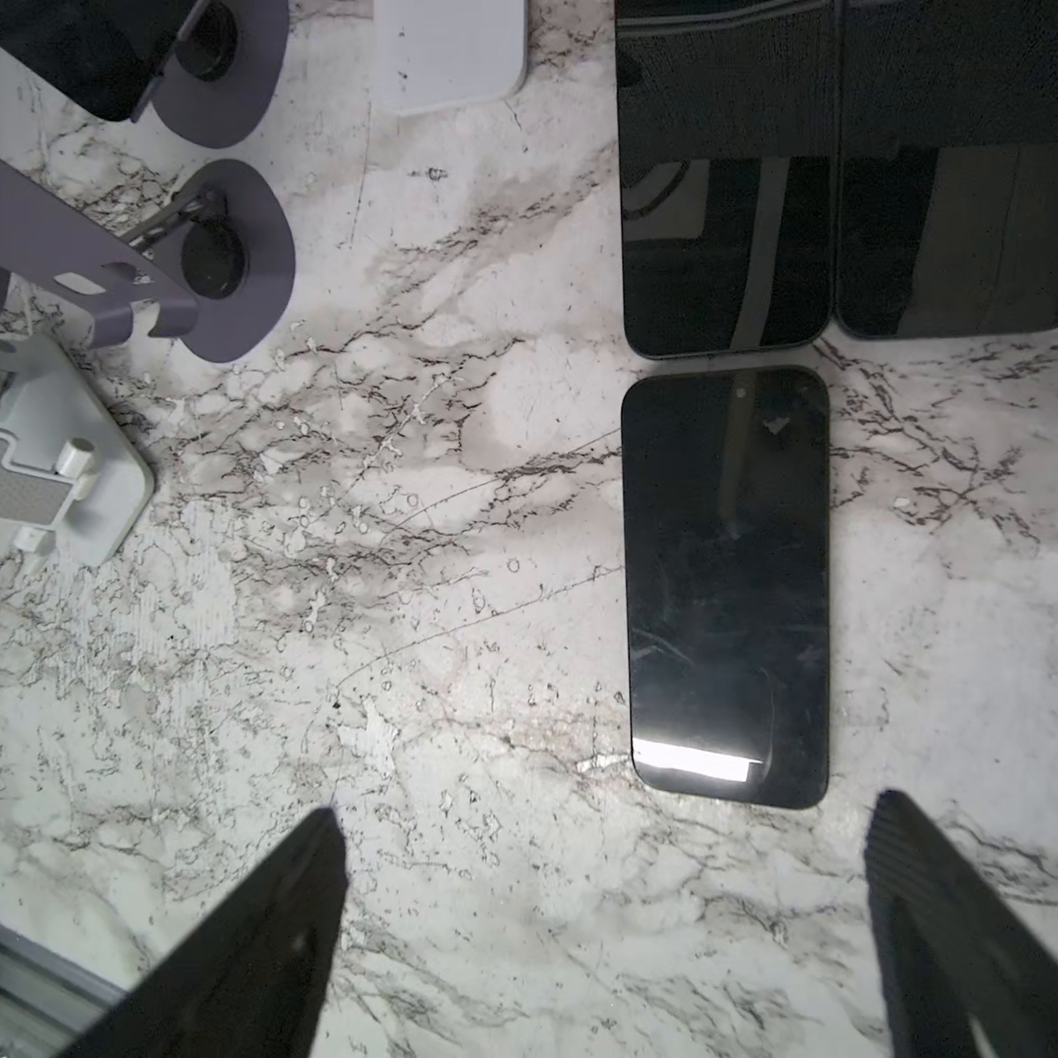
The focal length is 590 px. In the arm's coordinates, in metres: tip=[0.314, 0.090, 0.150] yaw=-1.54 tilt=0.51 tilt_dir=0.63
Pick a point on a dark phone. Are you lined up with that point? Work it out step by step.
Dark phone: pixel (98, 46)
Spot straight below the gripper: (673, 634)
Error right in the image ≈ -0.206 m
Error up in the image ≈ 0.206 m
Image right, in the arm's axes = (cos(yaw), sin(yaw)) = (cos(-1.54), sin(-1.54)) = (0.031, -1.000)
Image up, in the arm's axes = (-sin(yaw), cos(yaw)) = (1.000, 0.031)
Move = error right × image right + error up × image up = -0.206 × (0.031, -1.000) + 0.206 × (1.000, 0.031) = (0.200, 0.212) m
Target = tip + move = (0.314, 0.090) + (0.200, 0.212) = (0.514, 0.302) m
Distance to move = √(0.200² + 0.212²) = 0.291 m
Lined up (within 0.02 m)? 0.291 ≥ 0.02, so no
